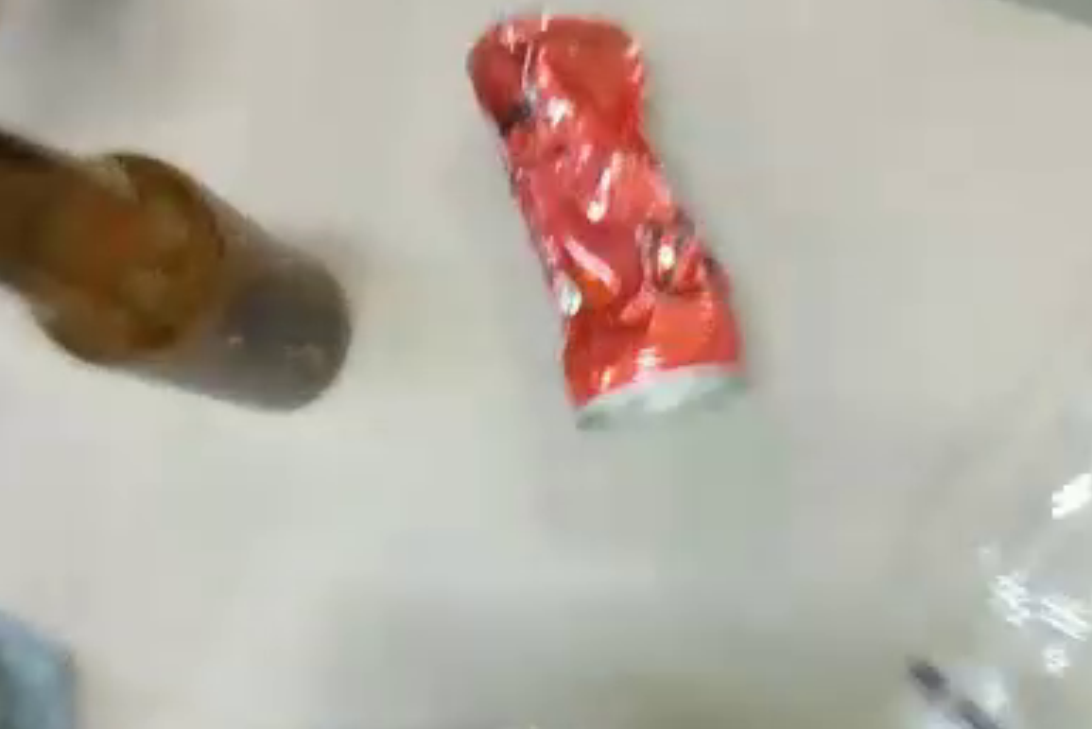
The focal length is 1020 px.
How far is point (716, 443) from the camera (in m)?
0.309
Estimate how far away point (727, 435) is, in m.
0.308
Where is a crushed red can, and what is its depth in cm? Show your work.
Pixel: (605, 216)
Edges: (528, 232), (672, 188)
Apparent size = √((672 − 528)² + (232 − 188)²) = 151 px
Actual size ≈ 4.3 cm
Distance = focal length × actual size ÷ apparent size = 1020 × 4.3 ÷ 151 = 29.0 cm
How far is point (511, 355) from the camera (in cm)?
32.3
